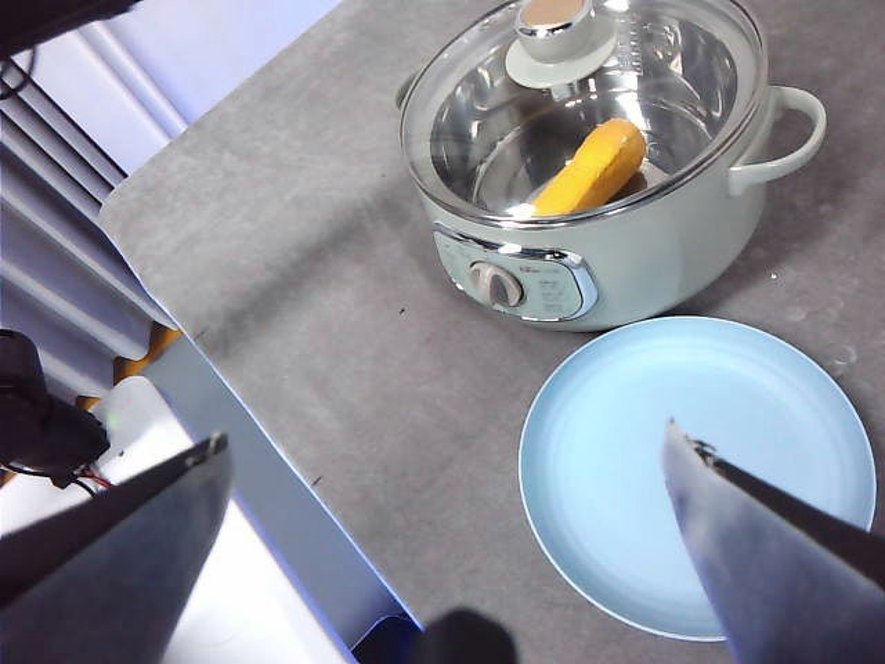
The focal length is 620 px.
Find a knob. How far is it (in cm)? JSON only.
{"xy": [495, 287], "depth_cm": 40.4}
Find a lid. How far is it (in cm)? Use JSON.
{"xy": [487, 139], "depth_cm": 50.0}
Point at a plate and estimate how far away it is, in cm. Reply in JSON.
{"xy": [736, 386], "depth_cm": 41.1}
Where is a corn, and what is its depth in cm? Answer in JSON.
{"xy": [606, 159], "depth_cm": 43.6}
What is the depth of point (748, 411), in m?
0.400
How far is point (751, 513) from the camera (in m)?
0.102
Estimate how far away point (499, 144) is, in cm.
50.7
